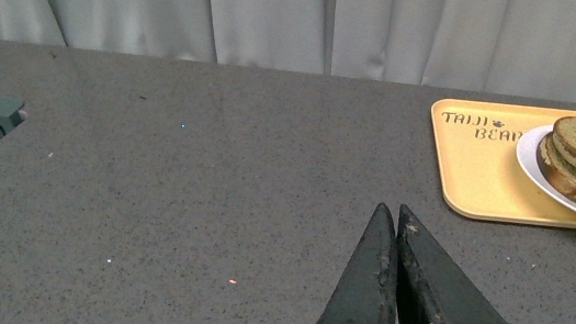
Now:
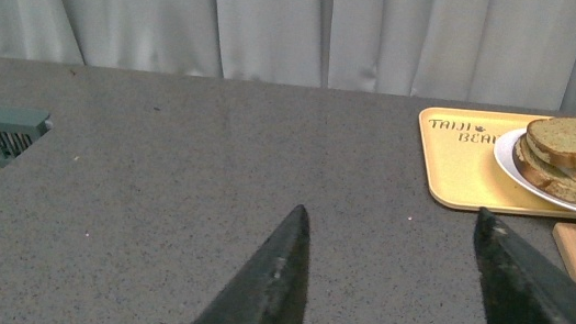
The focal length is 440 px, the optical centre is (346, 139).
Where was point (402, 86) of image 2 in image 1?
[412, 74]
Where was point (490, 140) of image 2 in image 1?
[510, 137]
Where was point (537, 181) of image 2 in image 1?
[565, 189]
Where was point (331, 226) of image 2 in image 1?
[333, 239]
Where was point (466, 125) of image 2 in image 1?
[483, 120]
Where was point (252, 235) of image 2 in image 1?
[244, 249]
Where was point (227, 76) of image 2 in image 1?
[221, 60]
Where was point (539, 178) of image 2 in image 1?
[568, 185]
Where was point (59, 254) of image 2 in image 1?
[23, 270]
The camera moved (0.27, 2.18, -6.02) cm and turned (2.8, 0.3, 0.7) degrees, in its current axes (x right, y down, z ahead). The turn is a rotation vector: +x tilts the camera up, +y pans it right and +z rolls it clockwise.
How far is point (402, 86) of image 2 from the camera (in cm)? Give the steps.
Same point in image 1: (412, 74)
Lens distortion: small
Without the rotation = (412, 74) rotated by (-2.8, -0.3, -0.7) degrees = (409, 95)
Parallax in y = 95 - 86 = 9 px, too small to triangulate
Depth ≈ 75.1 cm
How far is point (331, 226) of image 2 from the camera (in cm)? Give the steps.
Same point in image 1: (333, 239)
Lens distortion: small
Without the rotation = (333, 239) rotated by (-2.8, -0.3, -0.7) degrees = (332, 262)
Parallax in y = 262 - 226 = 36 px
Pixels from centre = 262 - 139 = 123 px
Depth = (focal length · move down - pixels from centre · move ahead) / parallax = (440 · 2.18 - 123 · (-6.02)) / 36 = (959.2 - (-740.46)) / 36 = 1699.66 / 36 = 47.2 cm
